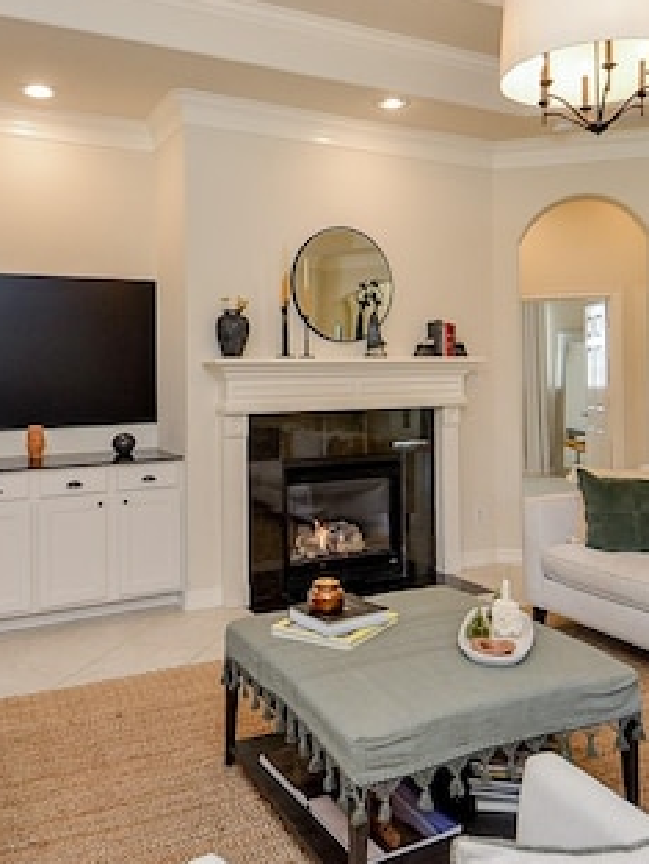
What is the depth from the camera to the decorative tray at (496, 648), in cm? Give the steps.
Edge pixels: (457, 636), (535, 636)
Real size across the line of sight: about 24.0 cm
Size in pixels = 535 - 457 = 78 px
Focal length: about 840 px
Depth = focal length * real size / size in pixels = 840 * 24.0 / 78 = 258.5 cm
